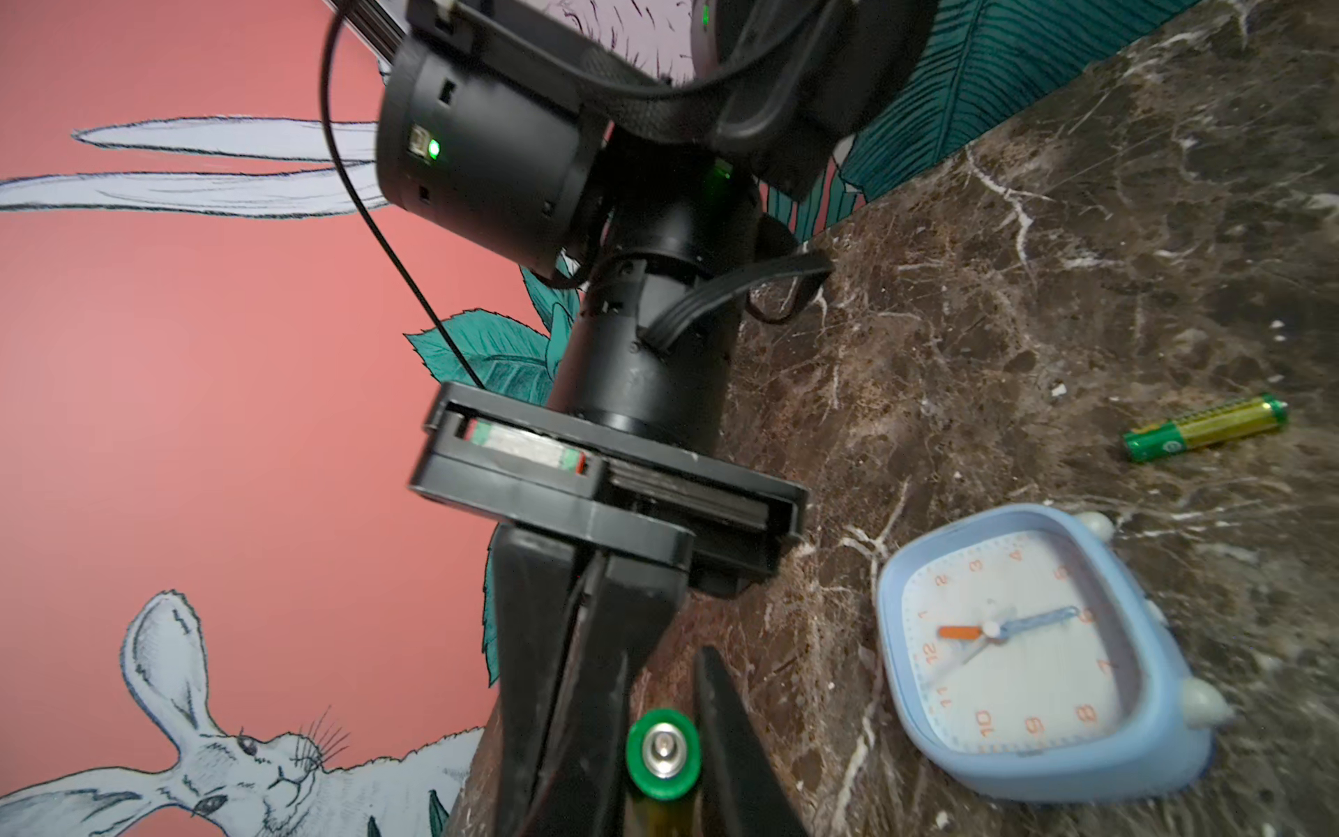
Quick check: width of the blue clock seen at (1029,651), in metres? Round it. ~0.09 m
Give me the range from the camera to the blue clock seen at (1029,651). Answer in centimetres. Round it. ~18 cm
